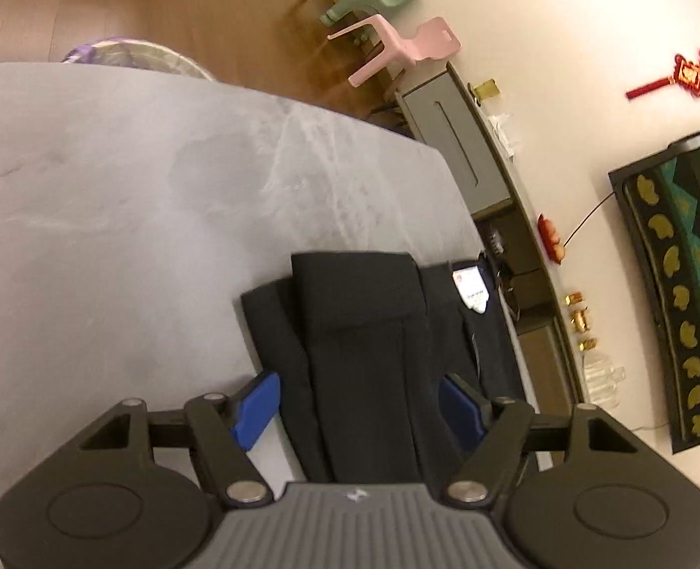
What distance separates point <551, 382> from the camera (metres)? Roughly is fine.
I'd estimate 1.33m.
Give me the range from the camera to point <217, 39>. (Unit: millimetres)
The camera is 1010mm from point <217, 39>.
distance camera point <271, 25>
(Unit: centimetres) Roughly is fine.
130cm from the camera.
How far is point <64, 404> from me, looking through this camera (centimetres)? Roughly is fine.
Roughly 10cm from the viewpoint.
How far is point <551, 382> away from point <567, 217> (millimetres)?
~800mm
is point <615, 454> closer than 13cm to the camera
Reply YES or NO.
YES
